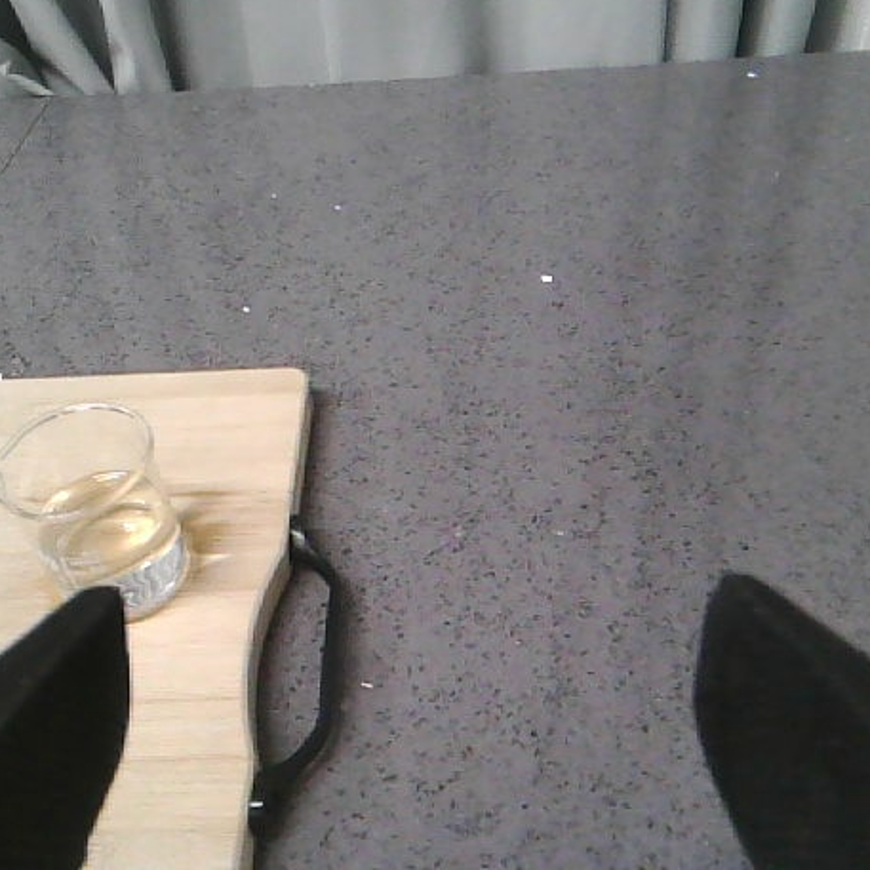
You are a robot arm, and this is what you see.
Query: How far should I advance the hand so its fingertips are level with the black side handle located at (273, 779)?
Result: ~12.3 cm
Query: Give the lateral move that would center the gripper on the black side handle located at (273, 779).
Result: left: 4.4 cm
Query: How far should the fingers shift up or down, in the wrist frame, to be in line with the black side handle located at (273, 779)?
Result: down: 13.4 cm
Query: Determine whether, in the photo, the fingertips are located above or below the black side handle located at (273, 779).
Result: above
